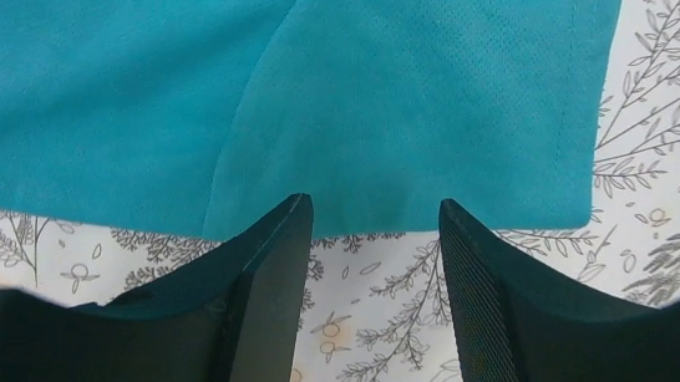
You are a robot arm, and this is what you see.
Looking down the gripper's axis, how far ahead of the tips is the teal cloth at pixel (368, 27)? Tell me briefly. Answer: Something like 1.7 in.
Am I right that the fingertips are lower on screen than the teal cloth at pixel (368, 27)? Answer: Yes.
